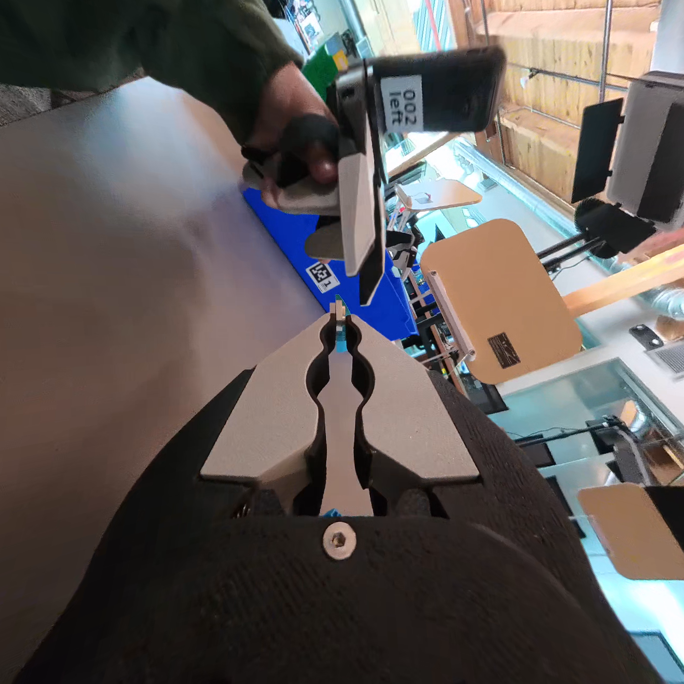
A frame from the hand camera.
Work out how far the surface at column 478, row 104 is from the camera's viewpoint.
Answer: 19 cm.
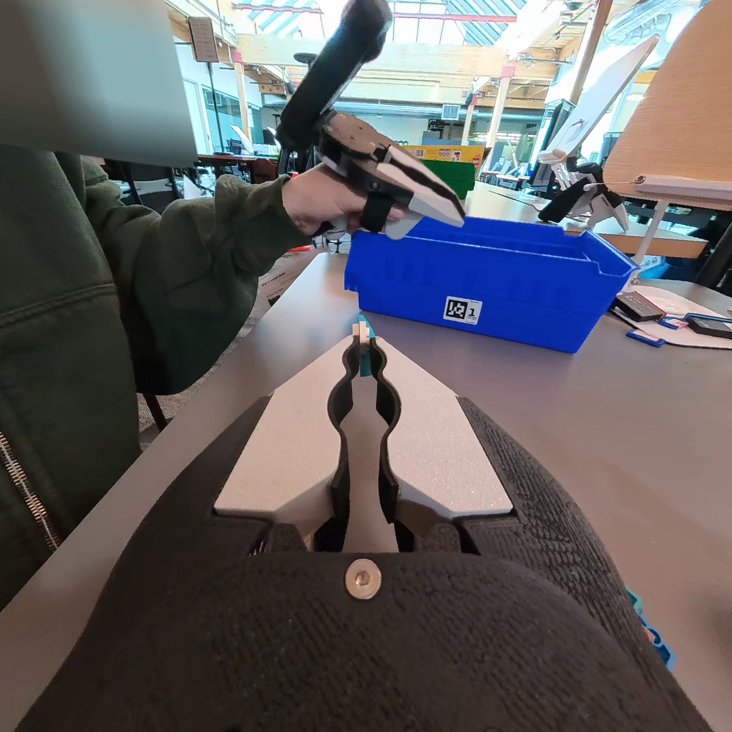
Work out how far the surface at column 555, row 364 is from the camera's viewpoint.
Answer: 33 cm.
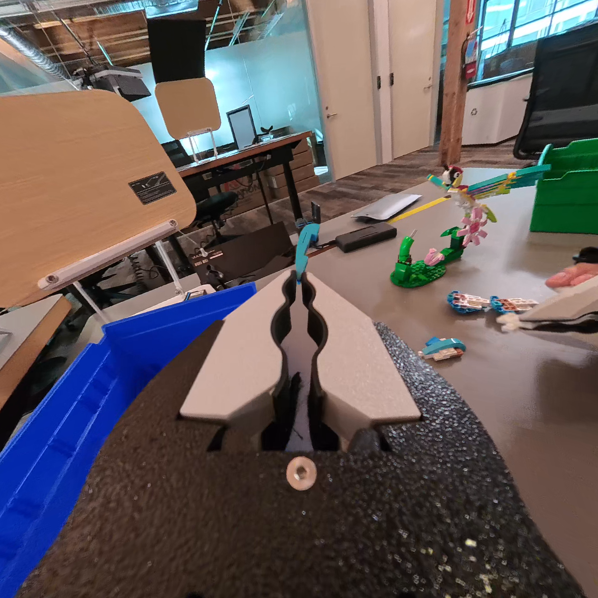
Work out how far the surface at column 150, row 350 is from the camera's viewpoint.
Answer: 35 cm.
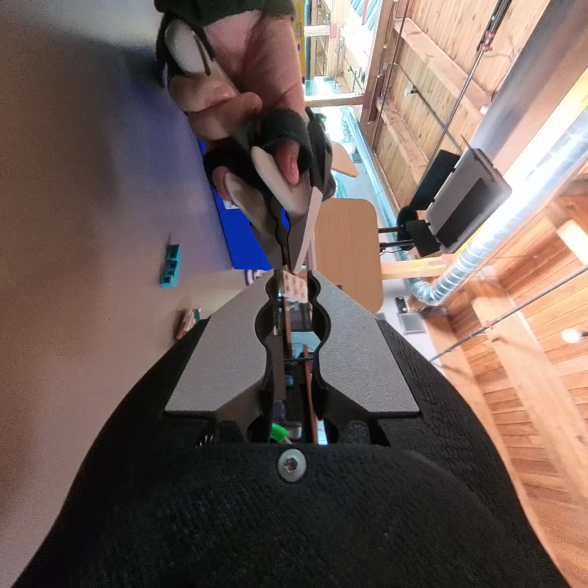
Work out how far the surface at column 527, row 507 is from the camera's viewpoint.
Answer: 295 cm.
